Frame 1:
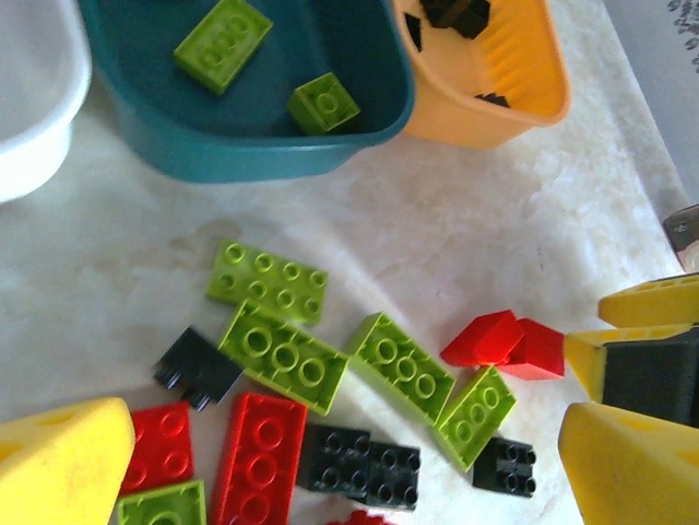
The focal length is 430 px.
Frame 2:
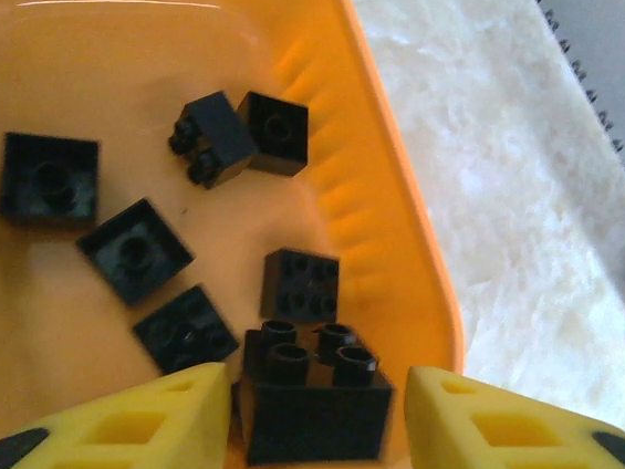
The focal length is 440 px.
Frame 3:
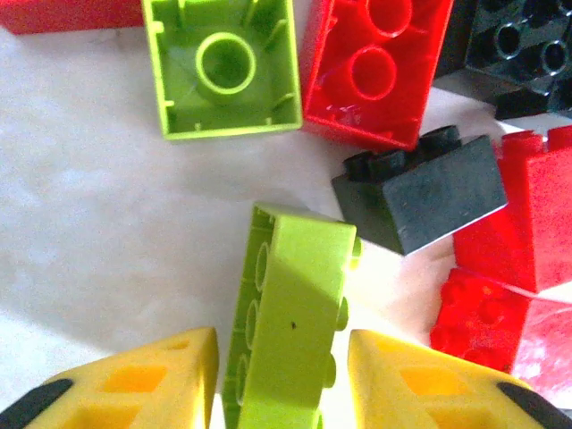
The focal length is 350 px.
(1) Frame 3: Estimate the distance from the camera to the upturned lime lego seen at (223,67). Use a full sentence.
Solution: The depth at the upturned lime lego seen at (223,67) is 8.9 cm.
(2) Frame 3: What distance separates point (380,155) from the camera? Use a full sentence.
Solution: The depth at point (380,155) is 9.3 cm.
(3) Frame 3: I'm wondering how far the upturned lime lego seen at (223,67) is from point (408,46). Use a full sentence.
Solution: The estimated distance from the upturned lime lego seen at (223,67) to point (408,46) is 4.9 cm.
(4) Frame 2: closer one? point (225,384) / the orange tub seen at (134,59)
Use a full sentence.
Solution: From the camera's viewpoint, the closer of point (225,384) and the orange tub seen at (134,59) is point (225,384).
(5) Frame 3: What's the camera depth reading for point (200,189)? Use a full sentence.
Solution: From the lens, point (200,189) is about 10.1 cm away.
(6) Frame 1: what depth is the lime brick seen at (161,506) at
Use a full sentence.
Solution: Looking through the camera, the lime brick seen at (161,506) is about 17.2 cm away.
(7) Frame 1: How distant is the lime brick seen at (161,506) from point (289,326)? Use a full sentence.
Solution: In the real scene, point (289,326) and the lime brick seen at (161,506) are separated by 9.3 cm, point to point.
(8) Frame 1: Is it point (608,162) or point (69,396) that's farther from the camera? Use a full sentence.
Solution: Of point (608,162) and point (69,396), the more remote from the camera is point (608,162).
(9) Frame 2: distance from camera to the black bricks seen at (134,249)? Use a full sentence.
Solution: The black bricks seen at (134,249) lie at roughly 16.9 cm from the camera.
